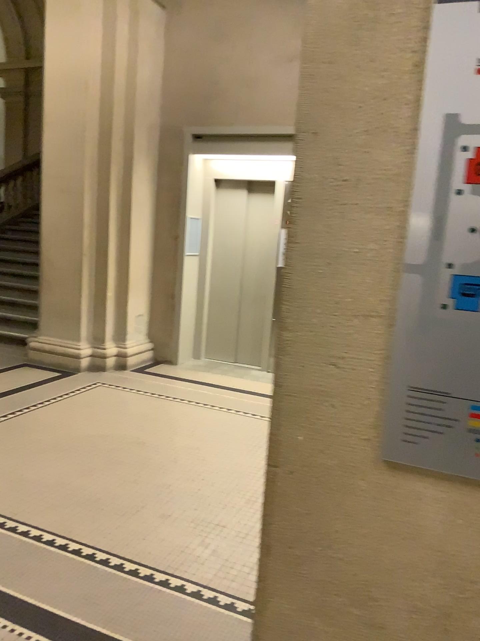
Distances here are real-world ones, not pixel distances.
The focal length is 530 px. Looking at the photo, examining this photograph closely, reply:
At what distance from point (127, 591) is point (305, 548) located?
5.19ft

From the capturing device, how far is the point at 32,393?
4.77 m

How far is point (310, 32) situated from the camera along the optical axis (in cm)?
89

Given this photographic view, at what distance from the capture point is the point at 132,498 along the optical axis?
3.06 meters

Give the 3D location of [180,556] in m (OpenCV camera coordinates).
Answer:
(-0.28, 1.16, 2.54)

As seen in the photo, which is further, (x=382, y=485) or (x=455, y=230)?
(x=382, y=485)

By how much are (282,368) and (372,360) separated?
0.53ft

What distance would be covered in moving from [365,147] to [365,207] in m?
0.10

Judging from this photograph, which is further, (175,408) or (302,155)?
(175,408)

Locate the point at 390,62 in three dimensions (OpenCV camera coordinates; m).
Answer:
(0.24, -0.40, 0.84)

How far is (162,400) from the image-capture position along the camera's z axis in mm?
4852

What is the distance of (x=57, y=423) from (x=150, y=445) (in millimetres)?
820

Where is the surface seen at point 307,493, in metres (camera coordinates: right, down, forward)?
(0.13, 0.33, 0.98)

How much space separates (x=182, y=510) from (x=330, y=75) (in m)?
2.59

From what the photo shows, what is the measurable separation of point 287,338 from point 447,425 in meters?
0.30

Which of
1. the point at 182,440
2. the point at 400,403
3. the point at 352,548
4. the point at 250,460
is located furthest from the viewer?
the point at 182,440

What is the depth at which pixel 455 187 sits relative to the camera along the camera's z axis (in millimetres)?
819

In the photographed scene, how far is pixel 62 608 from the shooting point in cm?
213

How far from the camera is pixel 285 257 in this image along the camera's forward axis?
0.94 m

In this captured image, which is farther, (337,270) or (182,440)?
(182,440)

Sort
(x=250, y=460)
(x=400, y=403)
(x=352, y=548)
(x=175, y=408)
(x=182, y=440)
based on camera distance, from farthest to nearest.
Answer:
(x=175, y=408) > (x=182, y=440) > (x=250, y=460) > (x=352, y=548) > (x=400, y=403)

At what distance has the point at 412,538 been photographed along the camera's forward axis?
3.01 ft

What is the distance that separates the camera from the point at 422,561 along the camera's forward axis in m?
0.91
